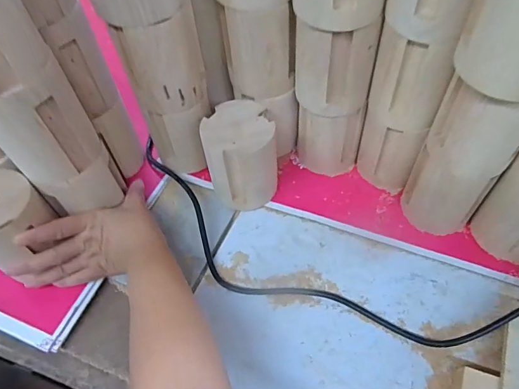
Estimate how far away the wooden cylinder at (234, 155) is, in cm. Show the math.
Opposite edges: (239, 99), (240, 211)
True size ≈ 12.9 cm
Size in the image = √((240 − 239)² + (211 − 99)²) = 112 px
Focal length ≈ 390 px
Depth = focal length × true size / size in the image = 390 × 12.9 / 112 = 44.9 cm
